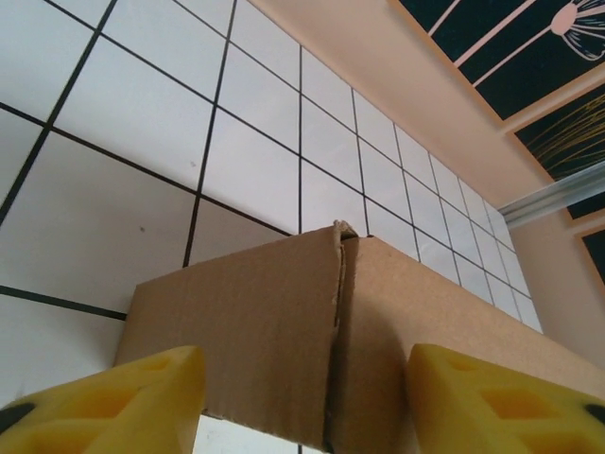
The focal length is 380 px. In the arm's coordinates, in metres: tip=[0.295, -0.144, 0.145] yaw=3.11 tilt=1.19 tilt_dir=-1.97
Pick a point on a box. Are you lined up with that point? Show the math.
Box: at (307, 322)
Going straight down, the gripper lands at: (306, 365)
Offset right in the image ≈ -0.005 m
Offset up in the image ≈ 0.009 m
Image right, in the arm's axes = (cos(yaw), sin(yaw)) = (cos(3.11), sin(3.11)) = (-1.000, 0.032)
Image up, in the arm's axes = (-sin(yaw), cos(yaw)) = (-0.032, -1.000)
Move = offset right * image right + offset up * image up = -0.005 * (-1.000, 0.032) + 0.009 * (-0.032, -1.000) = (0.005, -0.009) m
Target = tip + move = (0.295, -0.144) + (0.005, -0.009) = (0.300, -0.153) m
Length of the move = sqrt(0.005^2 + (-0.009)^2) = 0.010 m
Lined up (within 0.02 m)? 0.010 < 0.02, so yes
